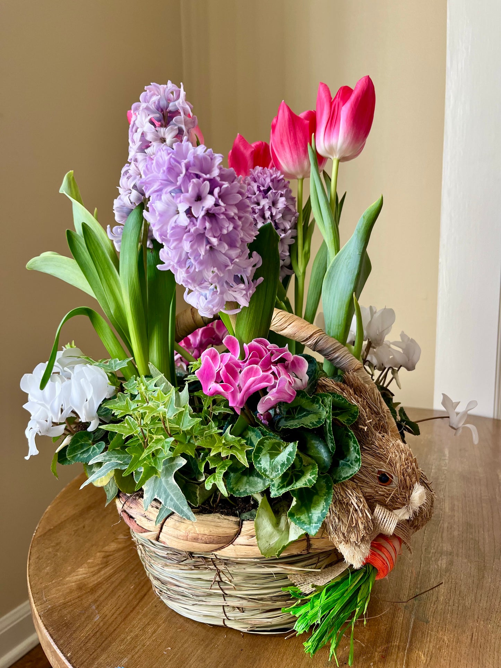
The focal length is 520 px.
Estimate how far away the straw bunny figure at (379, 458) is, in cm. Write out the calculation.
Edges: (333, 380), (406, 545)
Actual size ≈ 15.3 cm
Size in pixels = sqrt((406 - 333)^2 + (545 - 380)^2) = 180 px
Distance from the camera = focal length * actual size / size in pixels = 520 * 15.3 / 180 = 44.2 cm
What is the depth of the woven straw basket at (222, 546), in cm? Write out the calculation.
Edges: (148, 577), (373, 383)
Actual size ≈ 25.9 cm
Size in pixels = sqrt((373 - 148)^2 + (577 - 383)^2) = 297 px
Distance from the camera = focal length * actual size / size in pixels = 520 * 25.9 / 297 = 45.3 cm
